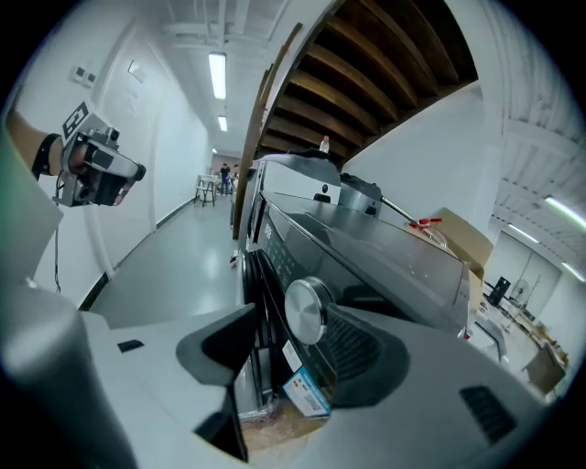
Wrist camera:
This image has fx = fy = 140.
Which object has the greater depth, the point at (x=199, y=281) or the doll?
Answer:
no doll visible
Find a dial. Give the pixel, then the depth in metres.
Answer:
(x=309, y=311), 0.1 m
